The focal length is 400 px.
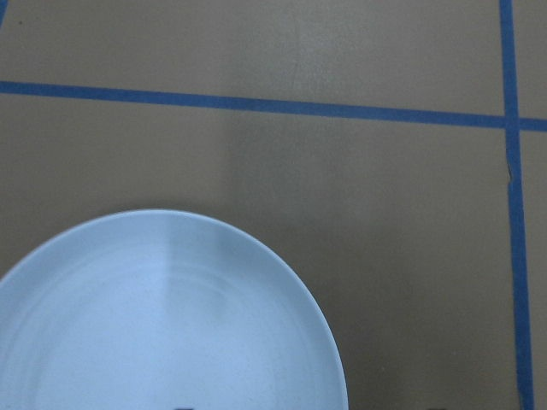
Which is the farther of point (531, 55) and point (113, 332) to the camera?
point (531, 55)

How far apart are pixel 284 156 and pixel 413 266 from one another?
10.9 cm

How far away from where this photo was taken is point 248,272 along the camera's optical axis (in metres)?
0.239

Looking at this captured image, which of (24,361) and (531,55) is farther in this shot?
(531,55)

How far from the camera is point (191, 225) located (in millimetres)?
242

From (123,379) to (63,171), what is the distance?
0.140m

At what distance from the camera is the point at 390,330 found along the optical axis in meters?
0.239

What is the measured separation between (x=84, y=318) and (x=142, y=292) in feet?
0.124

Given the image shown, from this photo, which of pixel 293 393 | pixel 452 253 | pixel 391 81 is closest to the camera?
pixel 293 393

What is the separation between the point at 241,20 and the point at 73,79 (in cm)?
12.8

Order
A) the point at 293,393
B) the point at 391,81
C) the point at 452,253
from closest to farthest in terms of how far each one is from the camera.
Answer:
1. the point at 293,393
2. the point at 452,253
3. the point at 391,81

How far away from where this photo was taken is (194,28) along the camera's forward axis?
0.947 ft

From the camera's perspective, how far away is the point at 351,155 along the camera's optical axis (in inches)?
10.41

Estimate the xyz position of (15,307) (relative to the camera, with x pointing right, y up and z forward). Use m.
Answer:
(-0.151, -0.060, 0.230)

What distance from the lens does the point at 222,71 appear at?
28.0cm

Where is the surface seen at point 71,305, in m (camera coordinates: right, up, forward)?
(-0.123, -0.062, 0.239)

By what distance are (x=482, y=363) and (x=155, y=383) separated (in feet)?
0.634

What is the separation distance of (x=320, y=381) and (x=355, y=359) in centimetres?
2.5

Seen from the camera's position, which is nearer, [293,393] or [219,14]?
[293,393]

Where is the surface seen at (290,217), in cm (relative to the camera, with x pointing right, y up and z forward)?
(1.0, -0.9, 25.5)

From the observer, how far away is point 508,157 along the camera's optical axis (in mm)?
263

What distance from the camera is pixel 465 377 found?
0.763 ft

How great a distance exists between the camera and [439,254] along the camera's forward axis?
0.249 metres
